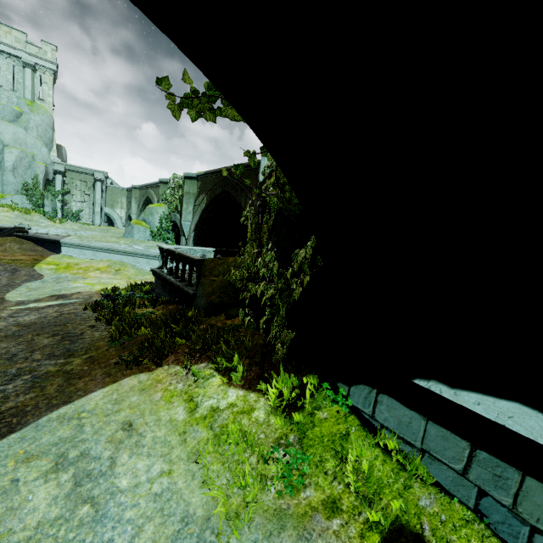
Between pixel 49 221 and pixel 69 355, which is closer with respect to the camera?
pixel 69 355

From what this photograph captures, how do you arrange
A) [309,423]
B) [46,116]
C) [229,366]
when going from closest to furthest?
[309,423] → [229,366] → [46,116]

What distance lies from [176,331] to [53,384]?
2.14m

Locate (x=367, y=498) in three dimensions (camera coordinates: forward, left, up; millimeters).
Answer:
(3051, -1082, -2550)

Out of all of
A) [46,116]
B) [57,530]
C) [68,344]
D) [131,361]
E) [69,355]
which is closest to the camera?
[57,530]

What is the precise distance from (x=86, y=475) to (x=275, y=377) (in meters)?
2.61

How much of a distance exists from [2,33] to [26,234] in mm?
23206

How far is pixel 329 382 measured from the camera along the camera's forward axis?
15.0ft

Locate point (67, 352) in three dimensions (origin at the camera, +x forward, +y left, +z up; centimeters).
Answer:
(562, 422, -168)

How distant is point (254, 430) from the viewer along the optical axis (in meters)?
3.89

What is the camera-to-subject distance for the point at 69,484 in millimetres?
3111

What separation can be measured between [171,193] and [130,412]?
61.6ft

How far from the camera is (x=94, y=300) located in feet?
30.9

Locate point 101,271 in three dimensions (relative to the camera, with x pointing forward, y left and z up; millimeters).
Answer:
(13438, 8419, -21)

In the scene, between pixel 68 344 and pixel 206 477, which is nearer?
pixel 206 477

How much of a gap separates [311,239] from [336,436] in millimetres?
2965

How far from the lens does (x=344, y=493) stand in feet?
10.5

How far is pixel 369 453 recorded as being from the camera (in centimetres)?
358

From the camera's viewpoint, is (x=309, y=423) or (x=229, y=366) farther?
(x=229, y=366)

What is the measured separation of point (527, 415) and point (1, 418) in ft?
21.4

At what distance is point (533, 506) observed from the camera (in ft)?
8.70

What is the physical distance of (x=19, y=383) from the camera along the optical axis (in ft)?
15.1

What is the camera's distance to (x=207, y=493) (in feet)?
9.55
